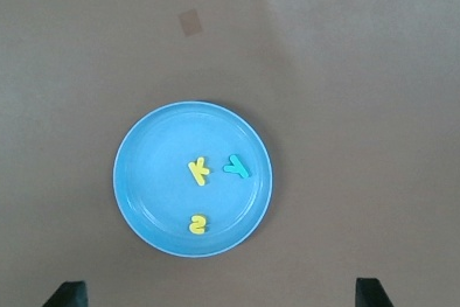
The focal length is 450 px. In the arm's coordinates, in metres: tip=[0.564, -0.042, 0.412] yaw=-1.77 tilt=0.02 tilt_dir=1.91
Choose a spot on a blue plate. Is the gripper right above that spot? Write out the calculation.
Blue plate: at (159, 193)
Going straight down, the gripper lands at: (249, 136)
Error right in the picture ≈ -0.118 m
Error up in the picture ≈ -0.074 m
Picture right, in the arm's axes = (cos(yaw), sin(yaw)) = (cos(-1.77), sin(-1.77)) = (-0.198, -0.980)
Picture up, in the arm's axes = (-sin(yaw), cos(yaw)) = (0.980, -0.198)
Move = error right * picture right + error up * picture up = -0.118 * (-0.198, -0.980) + (-0.074) * (0.980, -0.198) = (-0.049, 0.130) m
Goal = tip + move = (0.564, -0.042) + (-0.049, 0.130) = (0.515, 0.088) m
Distance to move = sqrt((-0.049)^2 + 0.130^2) = 0.139 m
Lined up (within 0.02 m)? 0.139 >= 0.02, so no
